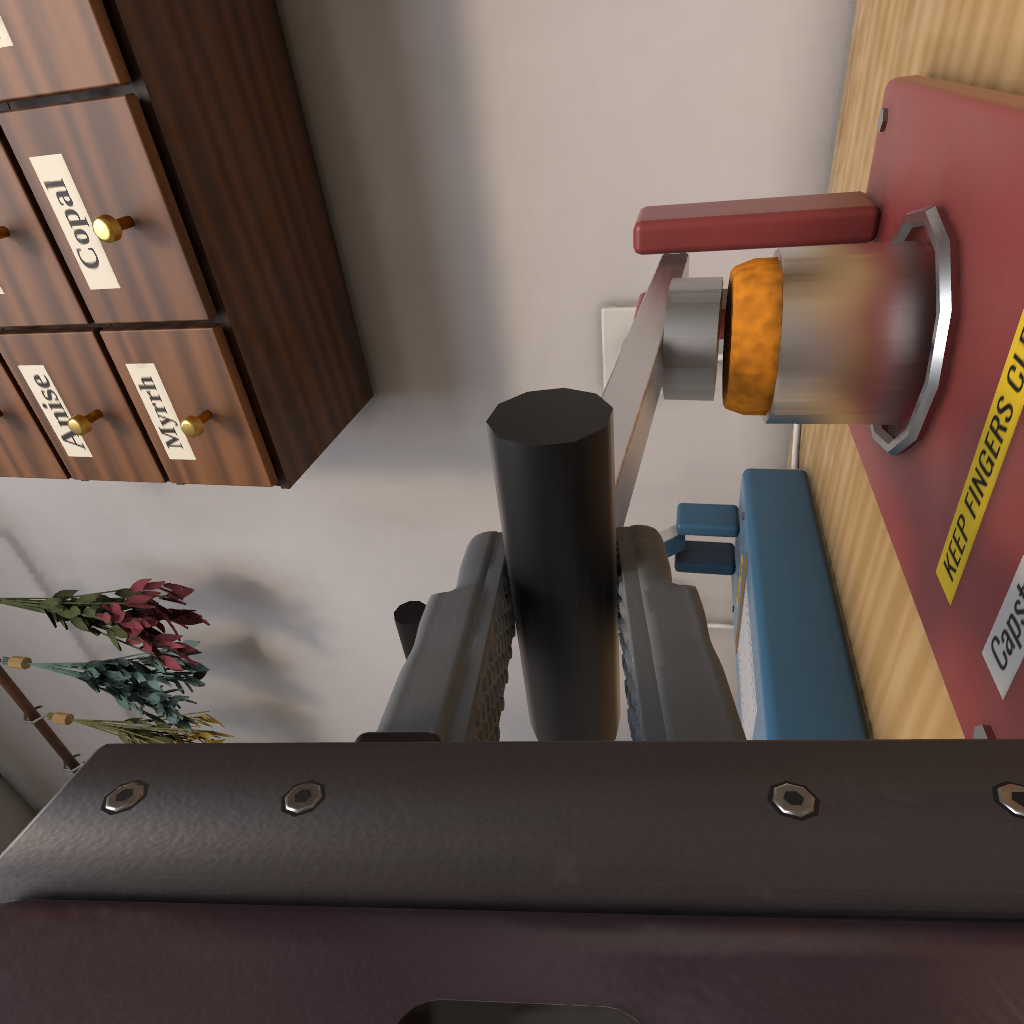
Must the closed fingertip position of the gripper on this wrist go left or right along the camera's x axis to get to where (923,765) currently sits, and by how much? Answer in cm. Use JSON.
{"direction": "right", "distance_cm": 2.9}

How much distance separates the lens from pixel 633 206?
0.533 metres

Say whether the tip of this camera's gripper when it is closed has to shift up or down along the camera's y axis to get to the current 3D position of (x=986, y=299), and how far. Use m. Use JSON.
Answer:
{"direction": "up", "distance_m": 0.073}

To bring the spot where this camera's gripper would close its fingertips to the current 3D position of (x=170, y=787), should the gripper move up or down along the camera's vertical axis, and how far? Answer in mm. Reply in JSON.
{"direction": "down", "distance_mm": 18}

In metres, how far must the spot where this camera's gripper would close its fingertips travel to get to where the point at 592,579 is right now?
0.029

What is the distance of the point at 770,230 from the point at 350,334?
0.440 metres

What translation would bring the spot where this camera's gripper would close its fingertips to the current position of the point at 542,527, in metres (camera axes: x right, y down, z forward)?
(-0.007, -0.010, -0.038)

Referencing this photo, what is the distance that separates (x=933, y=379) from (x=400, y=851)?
22.0cm

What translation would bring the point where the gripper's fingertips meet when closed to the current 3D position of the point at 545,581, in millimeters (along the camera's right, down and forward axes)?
(-7, 1, -30)

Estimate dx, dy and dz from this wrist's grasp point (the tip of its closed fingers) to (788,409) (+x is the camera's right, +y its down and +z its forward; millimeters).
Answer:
(89, -51, 80)

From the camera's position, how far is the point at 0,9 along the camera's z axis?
0.374 meters

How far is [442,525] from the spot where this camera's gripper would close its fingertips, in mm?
623

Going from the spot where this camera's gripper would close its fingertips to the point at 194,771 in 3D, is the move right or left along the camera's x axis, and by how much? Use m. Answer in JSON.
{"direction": "left", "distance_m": 0.050}

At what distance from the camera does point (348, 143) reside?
555 mm

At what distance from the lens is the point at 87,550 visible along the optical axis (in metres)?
0.963

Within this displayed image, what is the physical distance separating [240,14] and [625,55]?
277mm

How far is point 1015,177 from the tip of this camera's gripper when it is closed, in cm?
15.5

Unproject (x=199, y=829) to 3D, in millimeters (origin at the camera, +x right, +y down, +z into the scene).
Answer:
(-32, 33, 68)

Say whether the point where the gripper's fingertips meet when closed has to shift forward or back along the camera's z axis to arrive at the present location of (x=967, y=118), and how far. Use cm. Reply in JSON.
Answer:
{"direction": "forward", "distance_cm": 4.1}

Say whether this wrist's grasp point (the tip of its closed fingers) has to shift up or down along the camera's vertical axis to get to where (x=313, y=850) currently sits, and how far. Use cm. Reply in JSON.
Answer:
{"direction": "down", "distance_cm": 2.0}
